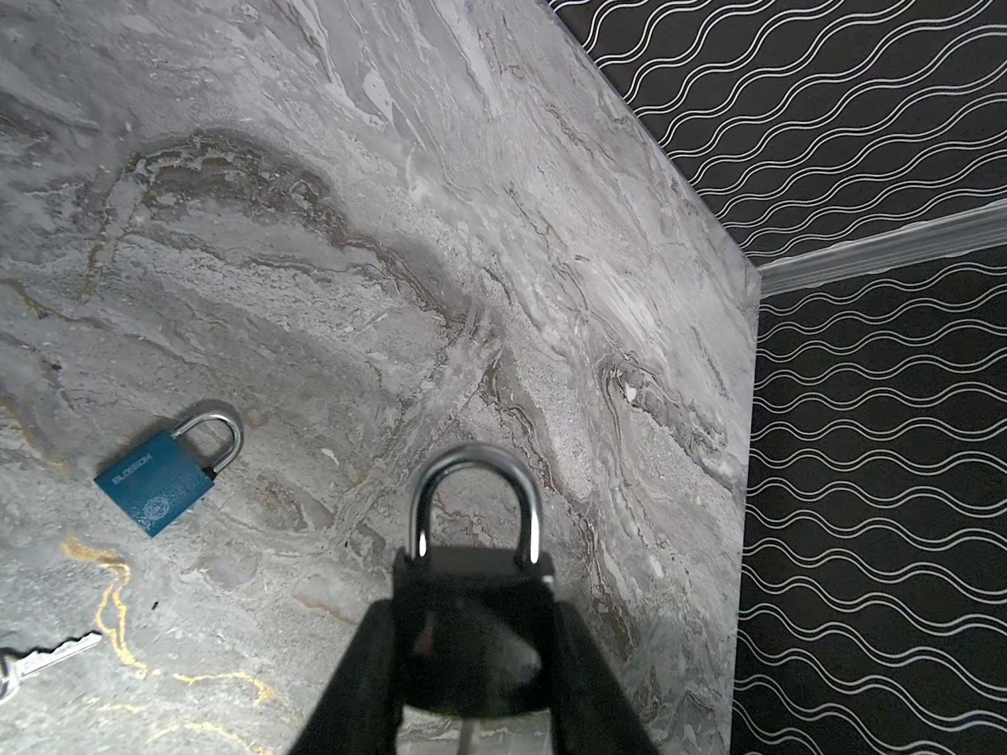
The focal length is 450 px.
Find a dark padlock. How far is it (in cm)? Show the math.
Position in the image: (471, 594)
Opposite edges: (393, 578), (552, 581)
Span in the image = √((552 - 393)² + (581 - 578)²) = 159 px
Actual span ≈ 3.1 cm
Depth = focal length · actual span / span in the image = 450 · 3.1 / 159 = 8.8 cm
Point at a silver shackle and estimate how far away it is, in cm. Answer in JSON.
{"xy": [471, 454], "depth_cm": 8.5}
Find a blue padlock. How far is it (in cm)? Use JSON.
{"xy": [158, 482], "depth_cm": 21.8}
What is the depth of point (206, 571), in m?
0.239
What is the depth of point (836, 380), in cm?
64.5
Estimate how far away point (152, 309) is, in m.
0.235
